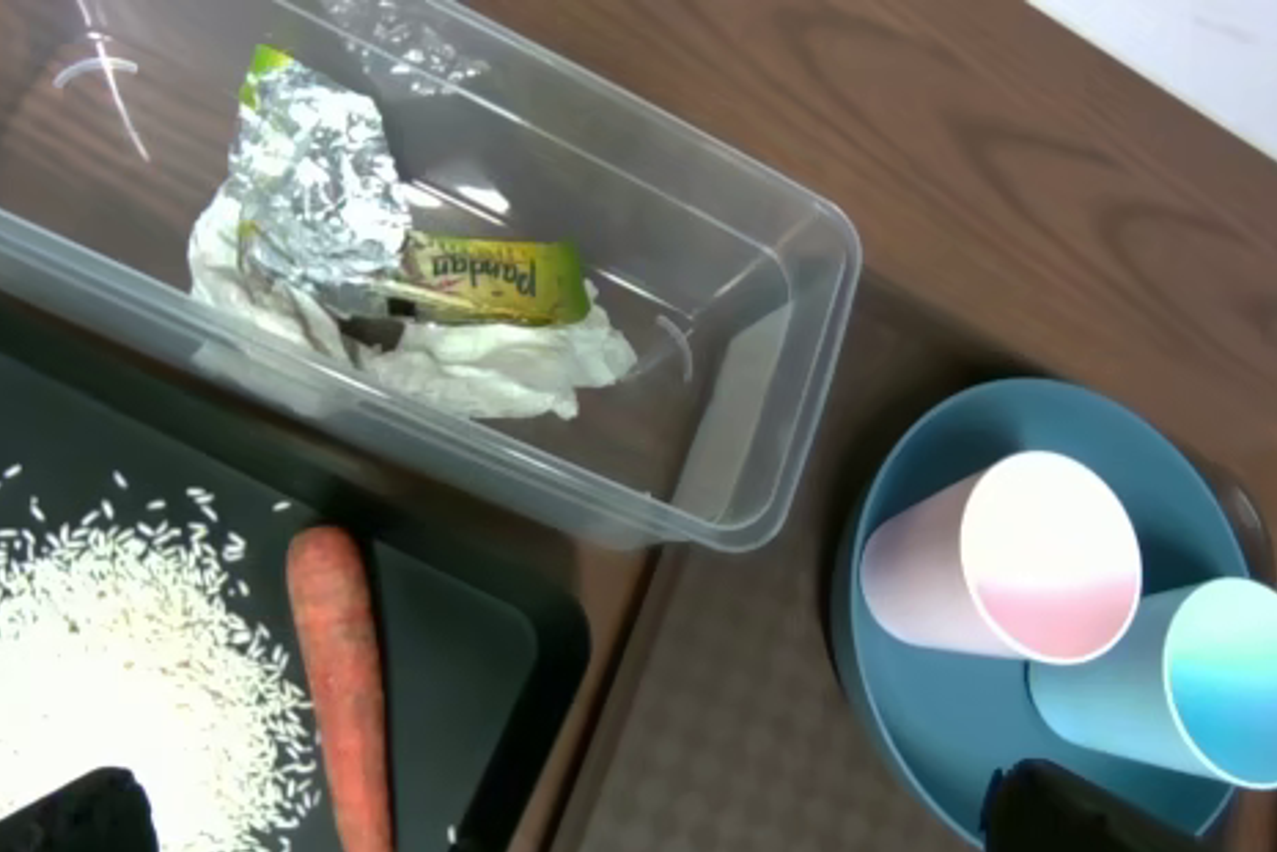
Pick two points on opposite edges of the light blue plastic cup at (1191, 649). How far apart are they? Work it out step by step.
Physical span ≈ 7.0 cm
Edge pixels: (1164, 764), (1207, 583)
Span in pixels = √((1207 − 1164)² + (764 − 583)²) = 186 px
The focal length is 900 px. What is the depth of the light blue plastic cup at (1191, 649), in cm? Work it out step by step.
Distance from the camera = focal length × physical span ÷ span in pixels = 900 × 7.0 ÷ 186 = 33.9 cm
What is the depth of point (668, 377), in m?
0.383
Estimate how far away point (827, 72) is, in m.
0.445
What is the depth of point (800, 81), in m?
0.440
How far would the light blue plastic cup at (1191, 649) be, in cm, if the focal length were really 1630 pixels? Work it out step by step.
Distance from the camera = focal length × physical span ÷ span in pixels = 1630 × 7.0 ÷ 186 = 61.3 cm
